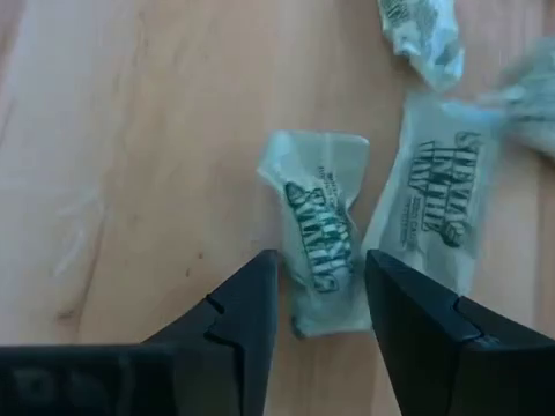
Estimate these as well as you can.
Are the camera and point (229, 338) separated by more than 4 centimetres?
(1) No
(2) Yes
(2)
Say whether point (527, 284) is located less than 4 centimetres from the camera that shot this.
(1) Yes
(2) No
(2)
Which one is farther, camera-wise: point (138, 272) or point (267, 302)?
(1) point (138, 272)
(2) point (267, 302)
(1)
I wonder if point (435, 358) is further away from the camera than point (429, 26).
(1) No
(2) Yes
(1)
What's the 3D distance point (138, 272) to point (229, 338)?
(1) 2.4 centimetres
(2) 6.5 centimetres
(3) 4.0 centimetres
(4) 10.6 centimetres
(2)
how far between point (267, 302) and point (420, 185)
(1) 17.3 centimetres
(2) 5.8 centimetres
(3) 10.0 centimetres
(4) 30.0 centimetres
(2)
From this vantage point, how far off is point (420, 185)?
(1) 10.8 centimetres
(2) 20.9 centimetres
(1)
